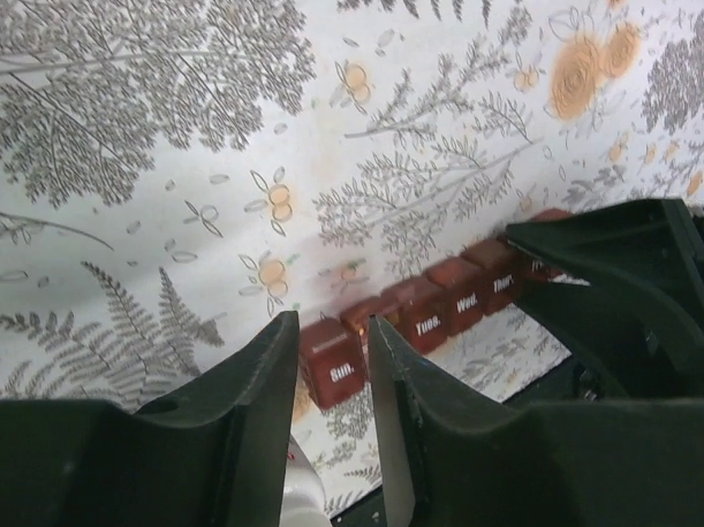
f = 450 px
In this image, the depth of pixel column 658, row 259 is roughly 225 millimeters.
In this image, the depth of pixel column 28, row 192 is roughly 148 millimeters.
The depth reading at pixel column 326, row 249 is 222 millimeters.
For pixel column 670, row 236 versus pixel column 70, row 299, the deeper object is pixel column 670, row 236.
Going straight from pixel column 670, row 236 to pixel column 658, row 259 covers 12 millimeters.
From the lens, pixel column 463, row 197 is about 258 millimeters away.
